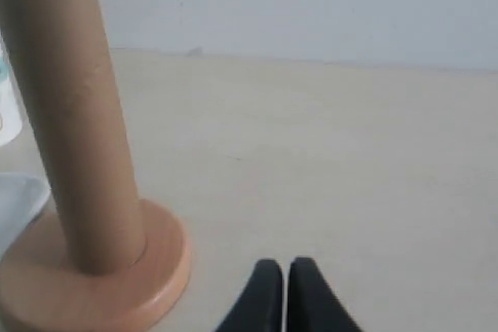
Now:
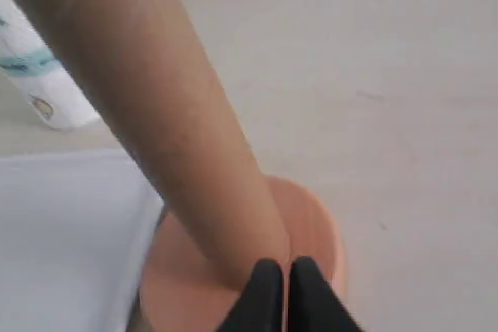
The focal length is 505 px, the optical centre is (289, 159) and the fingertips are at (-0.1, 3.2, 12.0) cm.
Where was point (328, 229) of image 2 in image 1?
[180, 246]
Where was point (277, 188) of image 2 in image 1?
[146, 207]
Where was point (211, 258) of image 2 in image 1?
[72, 240]
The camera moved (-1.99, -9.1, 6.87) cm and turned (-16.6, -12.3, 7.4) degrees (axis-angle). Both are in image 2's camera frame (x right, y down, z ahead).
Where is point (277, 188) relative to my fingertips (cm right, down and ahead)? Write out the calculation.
Same point in image 1: (146, 207)
Lens distortion: small
With the camera's turn undone = (146, 207) rotated by (16.6, 12.3, -7.4) degrees = (255, 71)
Parallax in y = 71 - 188 = -117 px
Pixels from centre = 71 - 159 = -88 px
Depth = (focal length * move down - pixels from centre * move ahead) / parallax = (505 * (-9.1) - (-88) * 6.87) / (-117) = (-4595.5 - (-604.56)) / (-117) = -3990.94 / (-117) = 34.1 cm
Right of the camera = (x - centre x) * depth / focal length = (277 - 289) * 34.1 / 505 = -0.8 cm
Down from the camera = (y - centre y) * depth / focal length = (188 - 159) * 34.1 / 505 = 2.0 cm
Offset = (right, down, depth) - fingertips = (-0.8, 2.0, 34.1) - (-0.1, 3.2, 12.0) = (-0.7, -1.2, 22.1) cm
Between the fingers? no
